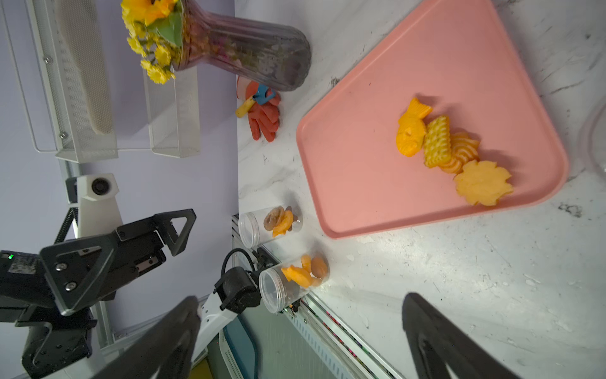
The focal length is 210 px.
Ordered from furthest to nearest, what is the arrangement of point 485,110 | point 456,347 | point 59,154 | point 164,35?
point 59,154 → point 164,35 → point 485,110 → point 456,347

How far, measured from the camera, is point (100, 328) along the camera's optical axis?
0.64m

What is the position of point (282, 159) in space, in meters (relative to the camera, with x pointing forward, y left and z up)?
(0.501, 0.039, 0.057)

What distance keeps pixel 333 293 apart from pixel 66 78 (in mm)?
591

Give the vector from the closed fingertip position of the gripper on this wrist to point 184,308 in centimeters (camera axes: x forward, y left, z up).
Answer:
(-0.9, 4.7, 0.4)

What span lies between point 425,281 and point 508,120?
0.19 meters

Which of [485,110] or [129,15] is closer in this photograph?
[485,110]

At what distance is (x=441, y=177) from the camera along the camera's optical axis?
9.72 inches

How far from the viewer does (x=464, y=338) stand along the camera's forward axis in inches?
2.62

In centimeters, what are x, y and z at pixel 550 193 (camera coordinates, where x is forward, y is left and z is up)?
(17.5, -20.8, -0.7)

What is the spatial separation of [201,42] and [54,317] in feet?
1.29

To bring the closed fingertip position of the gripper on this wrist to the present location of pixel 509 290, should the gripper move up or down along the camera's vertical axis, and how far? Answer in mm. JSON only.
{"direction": "down", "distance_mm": 49}

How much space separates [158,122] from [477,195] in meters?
0.67

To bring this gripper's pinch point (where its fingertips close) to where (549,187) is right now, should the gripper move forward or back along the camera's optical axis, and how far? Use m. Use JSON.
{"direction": "forward", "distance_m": 0.084}

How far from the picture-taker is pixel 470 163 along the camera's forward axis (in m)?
0.21

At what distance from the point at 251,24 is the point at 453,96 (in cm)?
30.0

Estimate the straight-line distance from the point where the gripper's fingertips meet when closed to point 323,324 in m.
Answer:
0.43

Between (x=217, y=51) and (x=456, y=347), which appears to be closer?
(x=456, y=347)

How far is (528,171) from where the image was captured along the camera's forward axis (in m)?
0.19

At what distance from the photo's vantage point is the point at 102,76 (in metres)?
0.41

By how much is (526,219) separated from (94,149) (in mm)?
658

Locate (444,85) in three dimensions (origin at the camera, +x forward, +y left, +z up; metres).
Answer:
(0.234, -0.160, 0.102)

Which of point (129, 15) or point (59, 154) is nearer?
point (129, 15)

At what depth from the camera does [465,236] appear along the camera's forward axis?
0.24m

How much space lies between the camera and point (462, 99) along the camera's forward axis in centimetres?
22.3

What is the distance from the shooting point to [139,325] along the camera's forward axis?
71.7cm

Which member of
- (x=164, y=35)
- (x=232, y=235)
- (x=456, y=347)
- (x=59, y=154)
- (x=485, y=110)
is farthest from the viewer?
(x=232, y=235)
